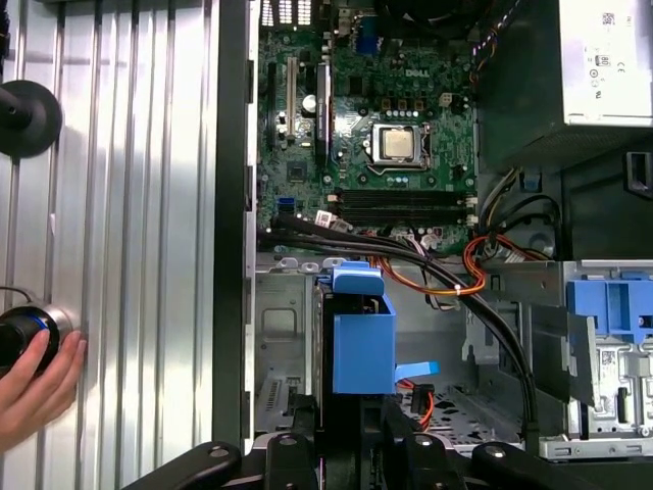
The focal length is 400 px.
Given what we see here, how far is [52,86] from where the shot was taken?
43.5cm

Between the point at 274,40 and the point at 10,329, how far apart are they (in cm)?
39.1

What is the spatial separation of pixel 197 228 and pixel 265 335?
0.137 meters

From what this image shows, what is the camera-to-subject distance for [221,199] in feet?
0.877

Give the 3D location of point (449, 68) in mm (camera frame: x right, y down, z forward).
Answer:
(137, -202, 448)

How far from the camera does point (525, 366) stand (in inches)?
12.36

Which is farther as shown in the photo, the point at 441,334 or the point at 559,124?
the point at 441,334

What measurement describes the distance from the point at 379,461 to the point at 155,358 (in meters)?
0.364

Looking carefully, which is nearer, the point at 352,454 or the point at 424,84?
the point at 352,454

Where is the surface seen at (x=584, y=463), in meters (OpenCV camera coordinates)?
(0.182, 0.152, 0.283)

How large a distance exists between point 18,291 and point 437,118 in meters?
0.481

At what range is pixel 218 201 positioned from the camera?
26.7 cm

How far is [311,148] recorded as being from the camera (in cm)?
43.1

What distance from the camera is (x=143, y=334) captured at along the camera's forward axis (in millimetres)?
427

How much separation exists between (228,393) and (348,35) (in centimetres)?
37.6

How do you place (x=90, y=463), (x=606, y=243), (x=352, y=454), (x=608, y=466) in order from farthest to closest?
(x=90, y=463)
(x=606, y=243)
(x=608, y=466)
(x=352, y=454)

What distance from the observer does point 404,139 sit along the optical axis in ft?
1.429

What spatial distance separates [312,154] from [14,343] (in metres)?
0.339

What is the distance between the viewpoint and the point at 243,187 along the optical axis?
0.889 ft

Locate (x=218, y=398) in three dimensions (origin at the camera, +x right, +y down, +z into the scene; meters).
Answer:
(-0.070, 0.096, 0.259)

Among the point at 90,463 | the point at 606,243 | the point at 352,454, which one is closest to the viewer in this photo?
the point at 352,454

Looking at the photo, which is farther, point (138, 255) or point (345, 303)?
point (138, 255)

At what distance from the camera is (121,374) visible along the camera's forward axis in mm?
423
